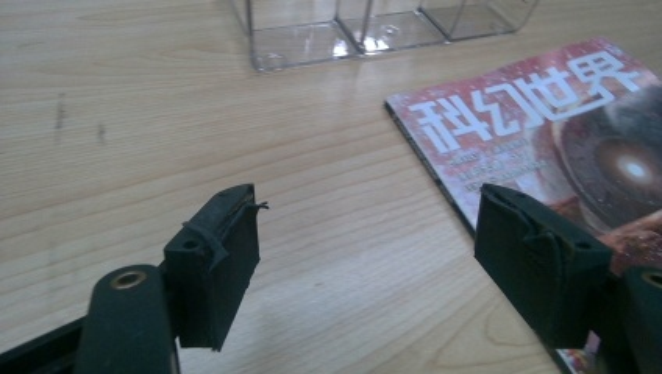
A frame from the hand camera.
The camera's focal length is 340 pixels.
organizer pixel: 375,31
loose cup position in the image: Not found
the surface at 625,209 depth: 7.5 inches
the surface at 514,229 camera depth: 3.1 inches
